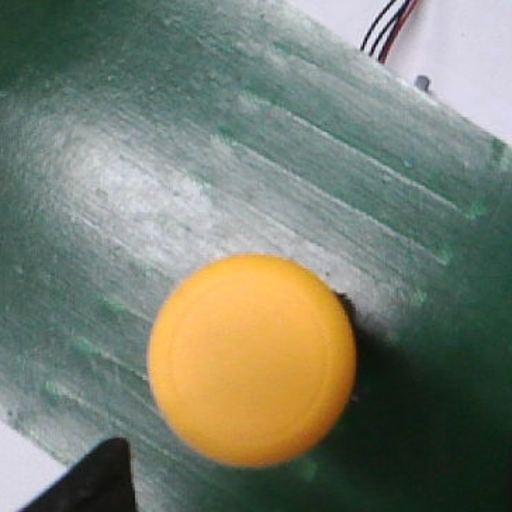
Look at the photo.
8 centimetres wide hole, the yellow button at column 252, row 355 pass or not Yes
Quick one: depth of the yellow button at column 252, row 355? 12.2 centimetres
